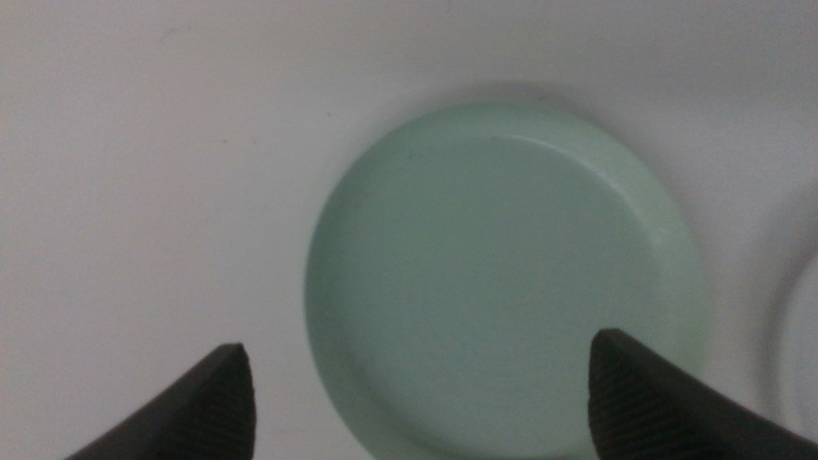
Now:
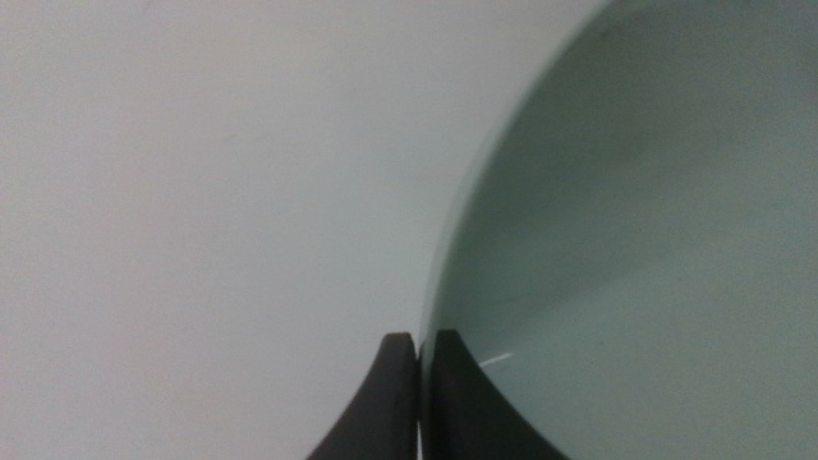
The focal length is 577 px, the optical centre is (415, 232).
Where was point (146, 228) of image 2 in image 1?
[156, 206]
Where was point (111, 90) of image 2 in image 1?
[143, 84]
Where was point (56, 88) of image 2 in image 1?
[94, 79]
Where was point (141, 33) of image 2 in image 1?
[175, 39]
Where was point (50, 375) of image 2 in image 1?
[47, 334]
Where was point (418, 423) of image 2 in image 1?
on the gripper
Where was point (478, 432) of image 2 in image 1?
on the gripper
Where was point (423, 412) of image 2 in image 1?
on the gripper
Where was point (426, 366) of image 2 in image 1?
on the gripper
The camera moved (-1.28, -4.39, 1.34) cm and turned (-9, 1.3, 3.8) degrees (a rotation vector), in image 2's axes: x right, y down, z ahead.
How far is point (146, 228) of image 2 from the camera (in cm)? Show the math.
Match in image 1: (156, 206)
Lens distortion: small
Without the rotation = (156, 206) rotated by (9, -1.3, -3.8) degrees = (131, 131)
Shift in y = 131 - 228 = -97 px
Pixels from centre = 131 - 232 = -101 px
Depth = (focal length × move down - pixels from centre × move ahead) / shift = (577 × (-4.39) - (-101) × 1.34) / (-97) = (-2533.03 - (-135.34)) / (-97) = -2397.69 / (-97) = 24.7 cm
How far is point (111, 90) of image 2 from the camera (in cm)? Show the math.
Match in image 1: (143, 84)
Lens distortion: small
Without the rotation = (143, 84) rotated by (9, -1.3, -3.8) degrees = (99, 1)
Shift in y = 1 - 90 = -89 px
Pixels from centre = 1 - 232 = -231 px
Depth = (focal length × move down - pixels from centre × move ahead) / shift = (577 × (-4.39) - (-231) × 1.34) / (-89) = (-2533.03 - (-309.54)) / (-89) = -2223.49 / (-89) = 25.0 cm
